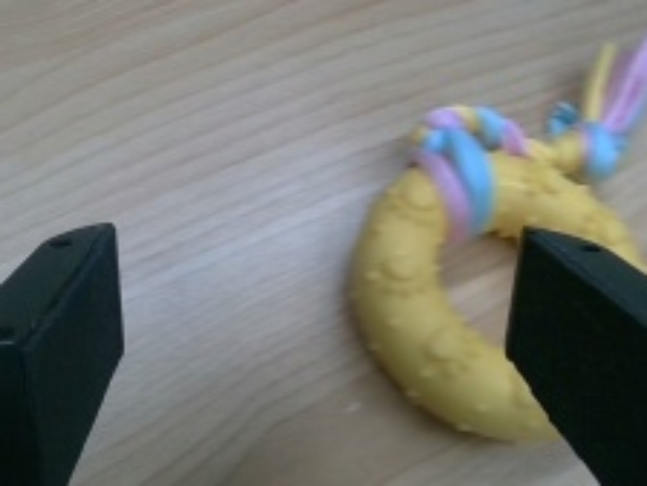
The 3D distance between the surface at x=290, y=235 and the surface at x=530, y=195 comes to 0.058 metres.
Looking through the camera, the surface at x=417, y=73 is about 0.193 metres away.
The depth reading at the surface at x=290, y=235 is 0.159 metres.
